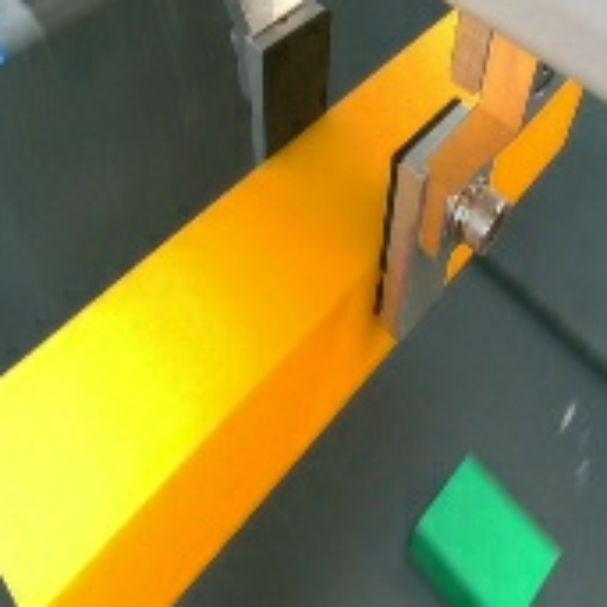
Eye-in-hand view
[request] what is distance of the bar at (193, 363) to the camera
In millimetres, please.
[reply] 121
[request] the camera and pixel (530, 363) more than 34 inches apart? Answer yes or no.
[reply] No.
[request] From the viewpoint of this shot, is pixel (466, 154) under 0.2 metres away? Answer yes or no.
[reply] Yes.
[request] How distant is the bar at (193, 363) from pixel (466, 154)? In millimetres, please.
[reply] 67
